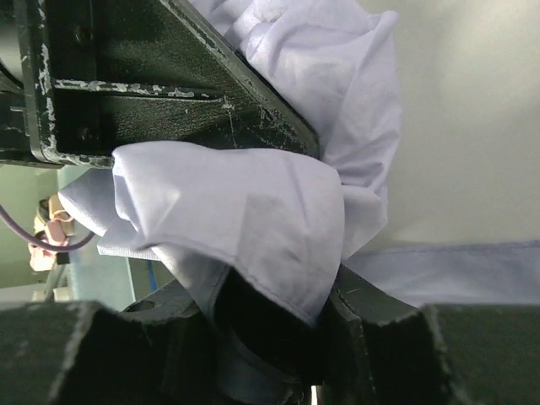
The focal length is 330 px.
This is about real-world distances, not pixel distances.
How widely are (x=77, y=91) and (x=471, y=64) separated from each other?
147 mm

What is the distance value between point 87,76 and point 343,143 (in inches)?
3.48

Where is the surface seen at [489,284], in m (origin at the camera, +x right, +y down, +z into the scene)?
(0.086, 0.033, 0.124)

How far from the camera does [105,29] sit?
0.109 meters

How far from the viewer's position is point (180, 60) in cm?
11.0

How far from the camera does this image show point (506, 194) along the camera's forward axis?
4.73 inches

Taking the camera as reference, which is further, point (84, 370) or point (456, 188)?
point (456, 188)

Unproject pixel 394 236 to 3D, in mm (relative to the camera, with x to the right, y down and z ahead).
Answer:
(60, 17, 155)

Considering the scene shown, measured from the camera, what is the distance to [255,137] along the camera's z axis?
0.115m

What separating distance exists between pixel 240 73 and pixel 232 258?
0.206 ft

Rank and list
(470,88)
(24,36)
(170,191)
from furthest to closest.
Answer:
(470,88) > (24,36) > (170,191)

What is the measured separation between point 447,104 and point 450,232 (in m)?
0.054

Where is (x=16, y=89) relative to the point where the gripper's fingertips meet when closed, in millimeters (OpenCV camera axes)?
(-120, -70, 10)

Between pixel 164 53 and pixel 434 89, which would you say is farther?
pixel 434 89

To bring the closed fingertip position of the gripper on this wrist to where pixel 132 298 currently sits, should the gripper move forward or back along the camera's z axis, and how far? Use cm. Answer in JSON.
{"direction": "forward", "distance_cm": 26.2}

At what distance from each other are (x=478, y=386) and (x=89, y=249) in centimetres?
67.4

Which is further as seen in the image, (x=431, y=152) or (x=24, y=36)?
(x=431, y=152)

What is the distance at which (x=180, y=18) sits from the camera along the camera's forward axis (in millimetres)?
107

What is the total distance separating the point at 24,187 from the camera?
150.4cm

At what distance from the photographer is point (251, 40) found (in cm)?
11.2

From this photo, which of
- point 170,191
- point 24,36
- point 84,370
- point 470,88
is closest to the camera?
point 84,370

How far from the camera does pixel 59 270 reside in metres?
0.760

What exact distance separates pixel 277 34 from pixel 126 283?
1.342 feet

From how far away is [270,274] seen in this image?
0.083 metres

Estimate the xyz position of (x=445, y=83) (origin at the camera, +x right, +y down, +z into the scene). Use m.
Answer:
(0.075, -0.049, 0.136)

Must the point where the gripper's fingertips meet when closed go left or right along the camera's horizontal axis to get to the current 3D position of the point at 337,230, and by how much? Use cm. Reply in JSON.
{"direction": "right", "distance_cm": 2.0}

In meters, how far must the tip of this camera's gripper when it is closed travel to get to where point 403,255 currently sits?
0.065
